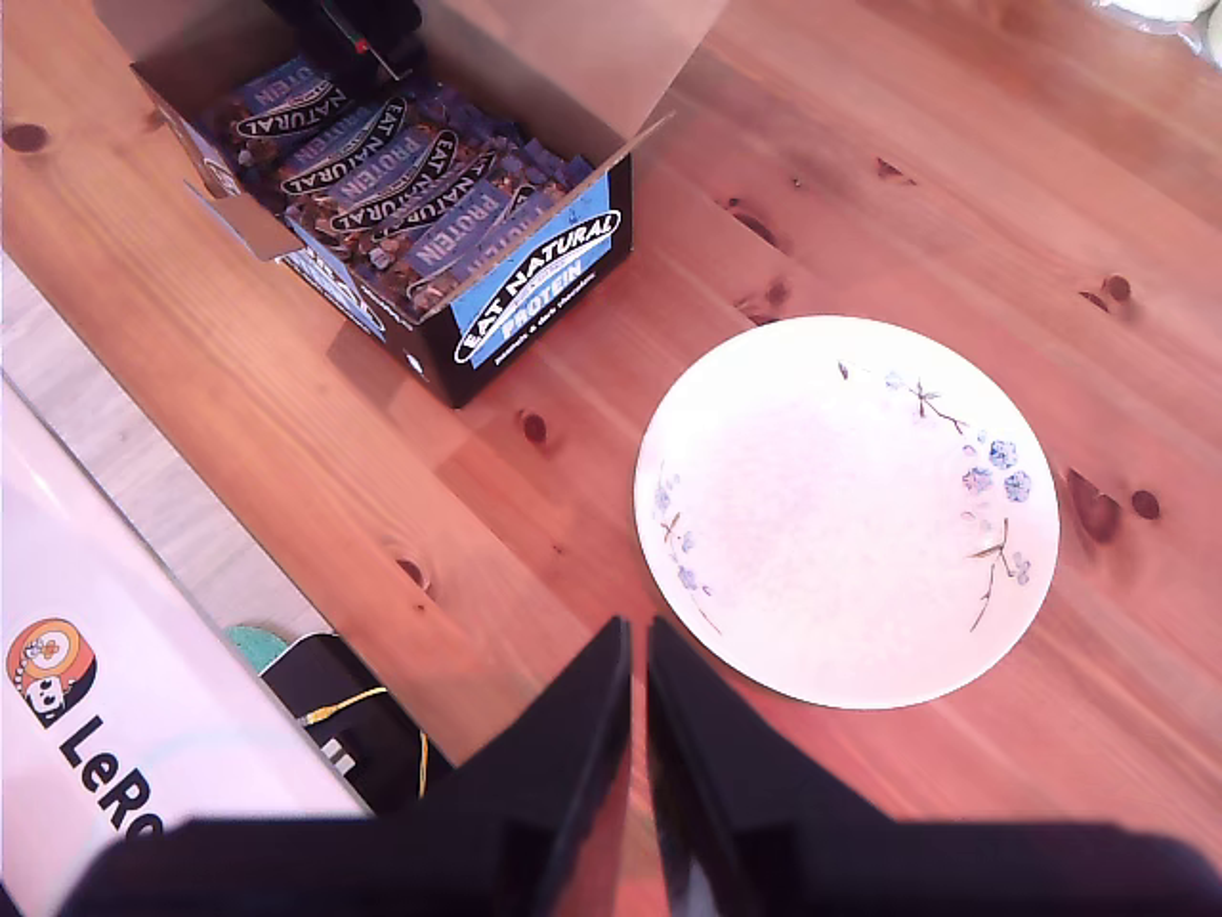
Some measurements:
Input: A puck slides from the pale plate @ [846, 495] horizontally toward the right border of the image. Will it go over the image's central vertical line?
Output: no
Input: Panning which way, left or right, would be sensible if you want the pale plate @ [846, 495] centred in the shot?
Output: right
